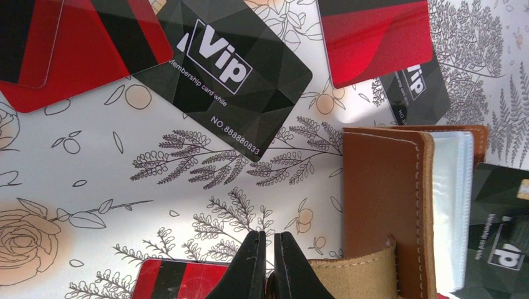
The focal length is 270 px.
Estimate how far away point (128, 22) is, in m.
0.10
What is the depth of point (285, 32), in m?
0.13
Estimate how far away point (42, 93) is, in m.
0.09
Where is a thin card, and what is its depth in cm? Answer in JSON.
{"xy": [30, 17], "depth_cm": 8.4}
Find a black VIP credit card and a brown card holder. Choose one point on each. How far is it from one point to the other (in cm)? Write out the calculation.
Black VIP credit card: pixel (234, 79), depth ≈ 11.7 cm
Brown card holder: pixel (388, 152), depth ≈ 11.3 cm
Gap across the image ≈ 7.2 cm
Depth gap = 11.7 - 11.3 = 0.4 cm
Straight-line distance = √(gap across the image² + depth gap²) = √(7.2² + 0.4²) = 7.2 cm
